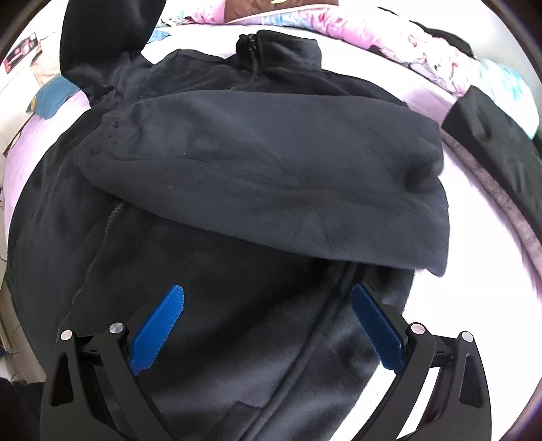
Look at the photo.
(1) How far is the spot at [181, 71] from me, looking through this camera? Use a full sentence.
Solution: From the lens, the spot at [181, 71] is about 28.8 centimetres away.
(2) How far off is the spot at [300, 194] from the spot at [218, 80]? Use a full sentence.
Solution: The distance separating the spot at [218, 80] and the spot at [300, 194] is roughly 25.1 centimetres.
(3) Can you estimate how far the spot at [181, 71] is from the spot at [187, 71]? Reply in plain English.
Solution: Straight-line distance, the spot at [187, 71] to the spot at [181, 71]: 1.6 centimetres.
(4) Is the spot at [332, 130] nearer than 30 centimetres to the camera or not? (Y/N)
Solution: Y
